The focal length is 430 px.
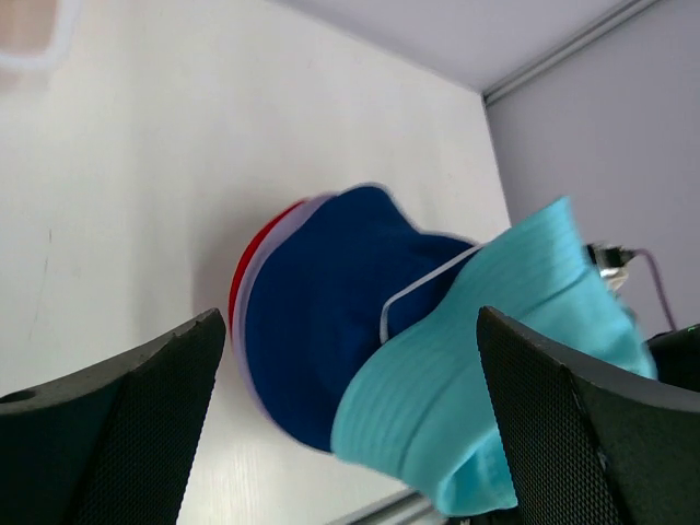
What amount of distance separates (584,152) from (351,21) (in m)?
0.499

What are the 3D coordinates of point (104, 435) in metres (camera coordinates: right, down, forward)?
(-0.046, 0.033, 0.079)

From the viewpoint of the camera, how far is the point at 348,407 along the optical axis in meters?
0.283

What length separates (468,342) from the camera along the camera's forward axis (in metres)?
0.261

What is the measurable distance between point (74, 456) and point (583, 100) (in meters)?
0.957

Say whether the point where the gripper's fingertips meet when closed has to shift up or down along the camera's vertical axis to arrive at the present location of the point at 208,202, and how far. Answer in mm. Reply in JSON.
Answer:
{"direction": "up", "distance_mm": 82}

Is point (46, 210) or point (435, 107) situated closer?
point (46, 210)

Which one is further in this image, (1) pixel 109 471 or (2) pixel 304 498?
(2) pixel 304 498

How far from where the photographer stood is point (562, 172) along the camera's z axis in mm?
848

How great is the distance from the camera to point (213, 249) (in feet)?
1.519

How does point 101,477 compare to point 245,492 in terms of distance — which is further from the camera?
point 245,492

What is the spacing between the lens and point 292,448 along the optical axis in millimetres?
462

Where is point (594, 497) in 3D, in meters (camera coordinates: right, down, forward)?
(0.046, 0.044, 0.079)

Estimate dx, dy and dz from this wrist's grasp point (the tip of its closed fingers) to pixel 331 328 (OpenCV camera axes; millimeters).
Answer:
(-13, 31, 162)

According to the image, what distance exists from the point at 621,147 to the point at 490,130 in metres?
0.285

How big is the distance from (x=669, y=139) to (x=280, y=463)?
784mm

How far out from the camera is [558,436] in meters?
0.092

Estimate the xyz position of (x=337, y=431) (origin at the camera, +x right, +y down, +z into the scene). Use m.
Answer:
(-0.010, 0.116, 0.288)

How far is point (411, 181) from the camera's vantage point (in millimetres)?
692

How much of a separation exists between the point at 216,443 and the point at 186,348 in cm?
34.9

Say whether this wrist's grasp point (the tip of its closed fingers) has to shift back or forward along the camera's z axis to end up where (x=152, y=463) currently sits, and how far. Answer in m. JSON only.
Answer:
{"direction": "back", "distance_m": 0.052}

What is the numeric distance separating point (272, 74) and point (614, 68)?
2.068 ft

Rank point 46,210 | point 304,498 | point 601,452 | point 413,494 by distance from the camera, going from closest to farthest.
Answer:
1. point 601,452
2. point 46,210
3. point 304,498
4. point 413,494

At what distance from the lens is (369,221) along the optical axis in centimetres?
37.0

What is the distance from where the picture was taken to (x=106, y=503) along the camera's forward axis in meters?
0.081

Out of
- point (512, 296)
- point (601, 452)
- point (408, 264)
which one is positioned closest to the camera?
point (601, 452)

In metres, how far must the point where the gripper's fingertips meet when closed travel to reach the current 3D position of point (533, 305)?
0.145
